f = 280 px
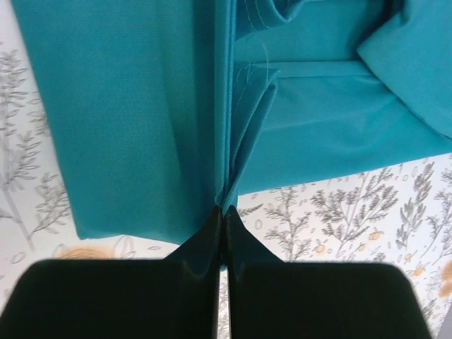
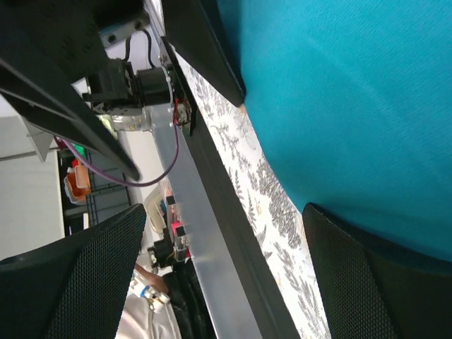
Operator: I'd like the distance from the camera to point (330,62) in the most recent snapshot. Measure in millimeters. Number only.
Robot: 115
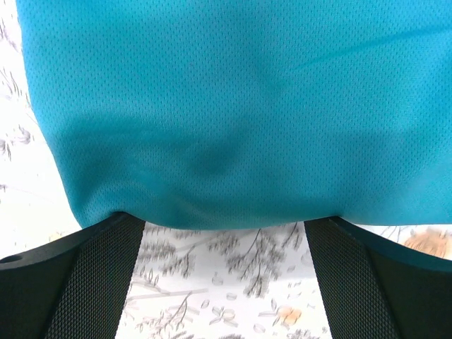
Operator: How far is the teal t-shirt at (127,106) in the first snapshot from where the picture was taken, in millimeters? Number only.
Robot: 161
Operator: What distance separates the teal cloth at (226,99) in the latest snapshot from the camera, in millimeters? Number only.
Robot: 112
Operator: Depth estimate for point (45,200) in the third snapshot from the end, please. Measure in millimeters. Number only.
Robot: 183
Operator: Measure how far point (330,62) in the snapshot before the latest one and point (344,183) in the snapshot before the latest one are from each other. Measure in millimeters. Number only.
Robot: 53
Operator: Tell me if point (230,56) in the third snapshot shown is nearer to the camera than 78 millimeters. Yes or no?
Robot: No
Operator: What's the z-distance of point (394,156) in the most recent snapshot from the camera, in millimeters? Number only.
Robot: 120
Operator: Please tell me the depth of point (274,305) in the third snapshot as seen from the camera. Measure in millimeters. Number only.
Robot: 178
